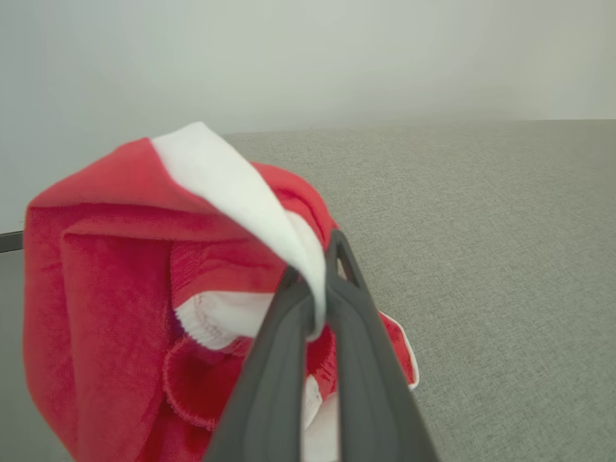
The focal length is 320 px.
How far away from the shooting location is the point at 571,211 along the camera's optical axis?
303 mm

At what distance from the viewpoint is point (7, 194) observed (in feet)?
1.837

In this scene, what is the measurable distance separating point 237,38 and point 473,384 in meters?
0.490

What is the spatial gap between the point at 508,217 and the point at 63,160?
26.15 inches

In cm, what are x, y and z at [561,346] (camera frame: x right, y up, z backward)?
(17.0, -7.8, -21.3)

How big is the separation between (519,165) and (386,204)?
175 mm

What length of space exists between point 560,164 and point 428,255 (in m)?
0.233

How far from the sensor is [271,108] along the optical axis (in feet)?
1.840

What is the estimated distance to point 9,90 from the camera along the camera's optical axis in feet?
1.403

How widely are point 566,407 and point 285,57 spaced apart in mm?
514

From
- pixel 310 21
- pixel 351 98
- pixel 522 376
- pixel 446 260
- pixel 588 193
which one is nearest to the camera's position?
pixel 522 376

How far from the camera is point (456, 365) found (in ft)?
0.634

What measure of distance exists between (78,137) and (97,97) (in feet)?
0.290

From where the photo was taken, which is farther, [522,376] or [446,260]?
[446,260]

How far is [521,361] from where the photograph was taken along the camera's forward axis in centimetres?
20.2

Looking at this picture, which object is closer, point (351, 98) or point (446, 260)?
point (446, 260)

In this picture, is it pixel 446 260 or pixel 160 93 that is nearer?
pixel 446 260

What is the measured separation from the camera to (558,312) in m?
0.231

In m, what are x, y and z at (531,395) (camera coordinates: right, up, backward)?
(0.132, -0.097, -0.188)

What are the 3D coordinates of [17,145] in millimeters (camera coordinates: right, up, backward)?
(-470, 137, -495)

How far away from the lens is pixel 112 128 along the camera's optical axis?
51.6cm

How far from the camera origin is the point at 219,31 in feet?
1.431

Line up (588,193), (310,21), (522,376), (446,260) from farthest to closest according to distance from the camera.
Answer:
(310,21), (588,193), (446,260), (522,376)
